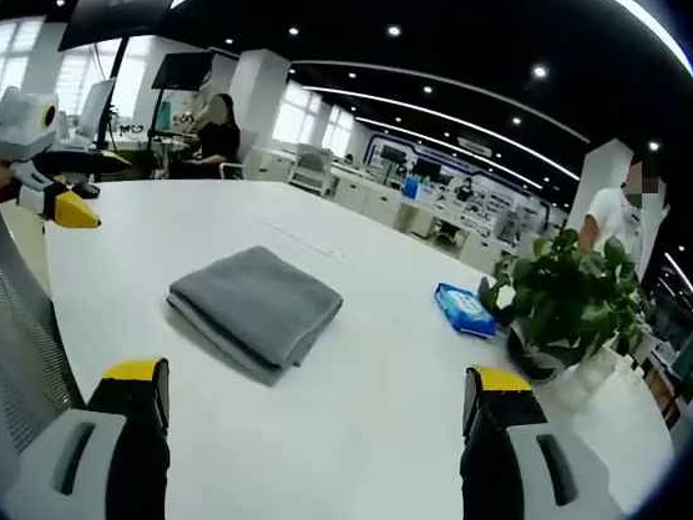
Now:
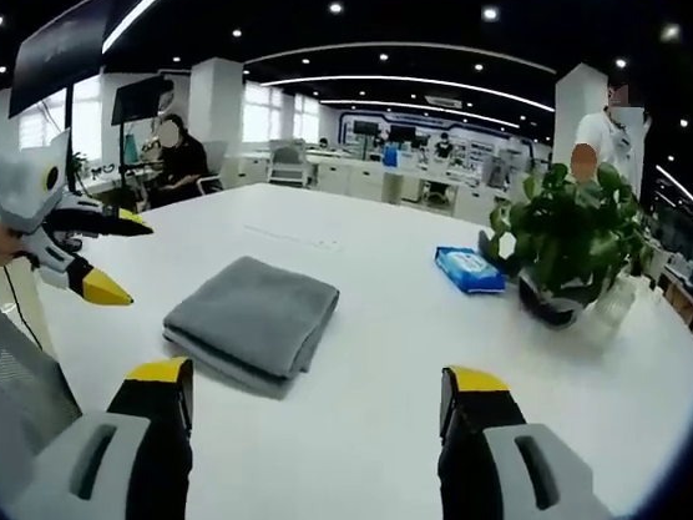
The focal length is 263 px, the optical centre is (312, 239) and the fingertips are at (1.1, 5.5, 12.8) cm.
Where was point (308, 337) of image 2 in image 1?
[307, 334]
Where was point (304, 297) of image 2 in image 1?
[310, 297]
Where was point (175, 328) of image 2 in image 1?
[180, 295]
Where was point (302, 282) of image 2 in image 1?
[310, 283]
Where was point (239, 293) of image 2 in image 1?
[249, 278]
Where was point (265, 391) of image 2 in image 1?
[258, 375]
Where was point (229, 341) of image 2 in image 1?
[232, 320]
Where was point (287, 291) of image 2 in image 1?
[294, 287]
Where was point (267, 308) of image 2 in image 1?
[272, 298]
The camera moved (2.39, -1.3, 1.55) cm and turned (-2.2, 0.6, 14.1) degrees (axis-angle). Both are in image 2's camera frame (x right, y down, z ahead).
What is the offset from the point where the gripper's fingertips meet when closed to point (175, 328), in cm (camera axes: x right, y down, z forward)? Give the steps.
Same point in image 1: (180, 295)
Lens distortion: too large to triangulate
Estimated depth ≈ 28.9 cm
Right of the camera ≈ -17.5 cm
Down from the camera ≈ 11.3 cm
From the fingertips = (right, down, depth) - fingertips = (-17.5, 11.3, 28.9) - (1.1, 5.5, 12.8) = (-18.6, 5.8, 16.1) cm
Between the fingers? no
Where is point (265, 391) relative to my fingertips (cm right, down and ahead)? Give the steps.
Same point in image 1: (258, 375)
Lens distortion: too large to triangulate
Estimated depth ≈ 24.4 cm
Right of the camera ≈ -5.0 cm
Down from the camera ≈ 16.1 cm
From the fingertips = (right, down, depth) - fingertips = (-5.0, 16.1, 24.4) - (1.1, 5.5, 12.8) = (-6.1, 10.6, 11.6) cm
Between the fingers? no
